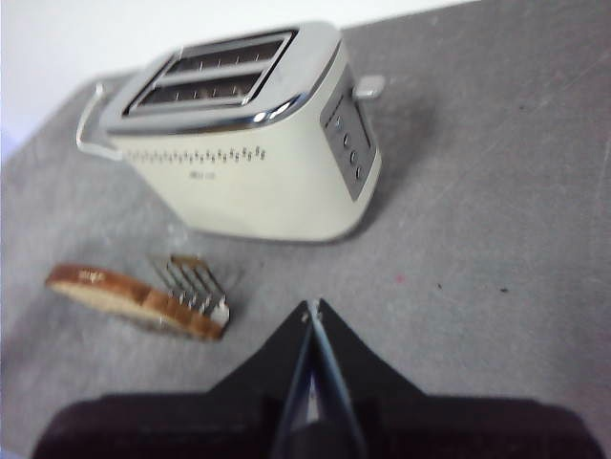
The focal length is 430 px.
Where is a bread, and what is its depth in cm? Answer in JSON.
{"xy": [105, 291], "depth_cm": 34.7}
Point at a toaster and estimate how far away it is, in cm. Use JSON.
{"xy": [246, 131], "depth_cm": 34.7}
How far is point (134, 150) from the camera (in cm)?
42.9
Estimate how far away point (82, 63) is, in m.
1.049
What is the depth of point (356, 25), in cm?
77.8
